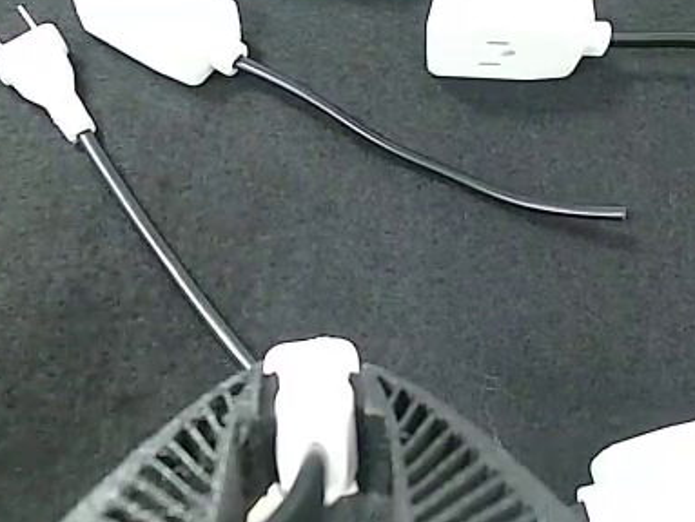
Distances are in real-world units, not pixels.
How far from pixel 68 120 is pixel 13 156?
0.82 inches

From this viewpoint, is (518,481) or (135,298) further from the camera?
(135,298)

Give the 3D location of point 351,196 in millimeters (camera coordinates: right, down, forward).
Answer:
(1, -20, 258)

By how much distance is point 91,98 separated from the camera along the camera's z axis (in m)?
0.281

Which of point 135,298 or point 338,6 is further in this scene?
point 338,6

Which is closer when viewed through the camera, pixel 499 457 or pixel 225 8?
pixel 499 457

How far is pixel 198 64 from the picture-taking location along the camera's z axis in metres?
0.271

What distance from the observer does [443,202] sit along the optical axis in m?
0.255

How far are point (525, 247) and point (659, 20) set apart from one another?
10.3 cm

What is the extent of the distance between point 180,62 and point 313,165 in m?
0.055

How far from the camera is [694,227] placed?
0.808 feet

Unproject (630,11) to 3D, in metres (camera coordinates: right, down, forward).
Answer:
(0.099, -0.087, 0.285)

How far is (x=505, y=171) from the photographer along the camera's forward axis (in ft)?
0.850

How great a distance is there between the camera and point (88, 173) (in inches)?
10.53

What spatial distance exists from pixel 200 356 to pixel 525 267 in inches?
3.90

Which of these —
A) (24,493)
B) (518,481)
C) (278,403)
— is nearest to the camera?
(518,481)

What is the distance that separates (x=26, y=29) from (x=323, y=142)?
11.5cm

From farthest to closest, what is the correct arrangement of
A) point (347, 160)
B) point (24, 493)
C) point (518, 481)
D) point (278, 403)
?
point (347, 160)
point (24, 493)
point (278, 403)
point (518, 481)

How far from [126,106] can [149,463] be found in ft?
0.643

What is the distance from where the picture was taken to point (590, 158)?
10.21 inches

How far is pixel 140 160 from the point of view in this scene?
0.881 feet

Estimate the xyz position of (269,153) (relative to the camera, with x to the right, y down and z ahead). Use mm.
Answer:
(-25, -35, 267)

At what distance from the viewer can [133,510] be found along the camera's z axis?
9.7 centimetres
